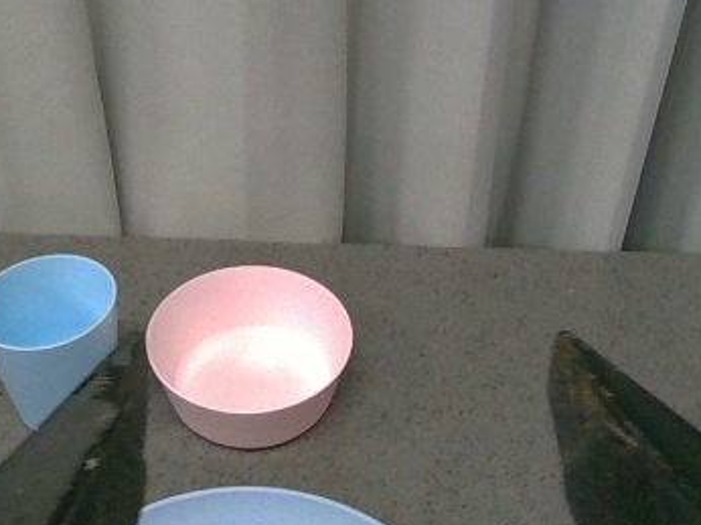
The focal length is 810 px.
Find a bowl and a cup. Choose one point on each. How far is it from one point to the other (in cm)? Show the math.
Bowl: at (252, 343), depth ≈ 52.5 cm
Cup: at (45, 315), depth ≈ 48.0 cm
Offset in the image plane ≈ 12.5 cm
Depth offset = 52.5 − 48.0 = 4.5 cm
Straight-line distance = √(offset in the image plane² + depth offset²) = √(12.5² + 4.5²) = 13.3 cm
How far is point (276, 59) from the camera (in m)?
0.538
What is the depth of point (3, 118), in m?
0.573
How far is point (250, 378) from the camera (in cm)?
50.2
